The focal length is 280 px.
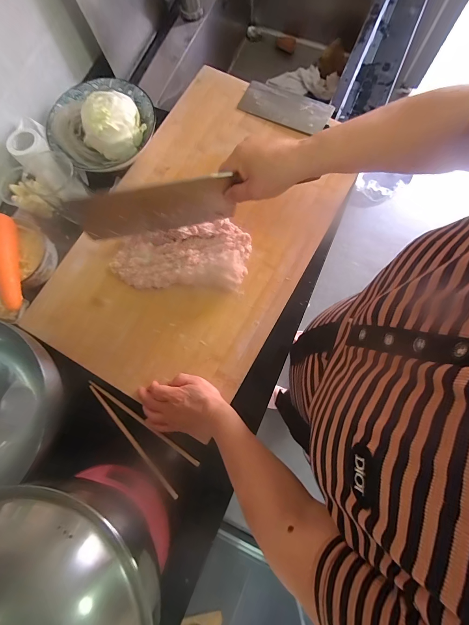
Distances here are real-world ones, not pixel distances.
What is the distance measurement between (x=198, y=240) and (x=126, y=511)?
1.303ft

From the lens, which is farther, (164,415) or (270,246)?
(270,246)

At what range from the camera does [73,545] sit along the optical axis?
0.866 ft

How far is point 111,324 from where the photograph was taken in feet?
1.625

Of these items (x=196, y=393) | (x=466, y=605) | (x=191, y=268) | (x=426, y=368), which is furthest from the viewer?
(x=191, y=268)

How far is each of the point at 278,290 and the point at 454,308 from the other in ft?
1.037

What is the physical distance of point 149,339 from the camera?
49.0 cm

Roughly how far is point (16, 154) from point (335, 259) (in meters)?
1.168

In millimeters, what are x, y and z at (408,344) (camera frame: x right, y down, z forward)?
(131, 24, 212)

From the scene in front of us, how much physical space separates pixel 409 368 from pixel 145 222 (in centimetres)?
34.8

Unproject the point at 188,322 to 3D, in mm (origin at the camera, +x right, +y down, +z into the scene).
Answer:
(-80, 18, 493)

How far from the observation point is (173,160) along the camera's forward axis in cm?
54.8

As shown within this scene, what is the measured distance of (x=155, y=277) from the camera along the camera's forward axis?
48.6cm

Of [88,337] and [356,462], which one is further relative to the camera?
[88,337]

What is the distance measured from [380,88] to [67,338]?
2.619 ft

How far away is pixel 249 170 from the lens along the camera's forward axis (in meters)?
0.327

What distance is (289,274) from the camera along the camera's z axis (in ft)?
1.665

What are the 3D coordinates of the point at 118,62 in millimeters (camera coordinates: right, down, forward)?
(-232, -500, 564)

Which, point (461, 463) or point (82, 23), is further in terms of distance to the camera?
point (82, 23)

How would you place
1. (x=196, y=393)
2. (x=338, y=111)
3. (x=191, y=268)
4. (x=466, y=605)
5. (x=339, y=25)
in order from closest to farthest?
(x=466, y=605) → (x=196, y=393) → (x=191, y=268) → (x=338, y=111) → (x=339, y=25)

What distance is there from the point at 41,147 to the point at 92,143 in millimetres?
83

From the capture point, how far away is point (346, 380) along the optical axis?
259 mm

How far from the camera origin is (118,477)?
16.97 inches
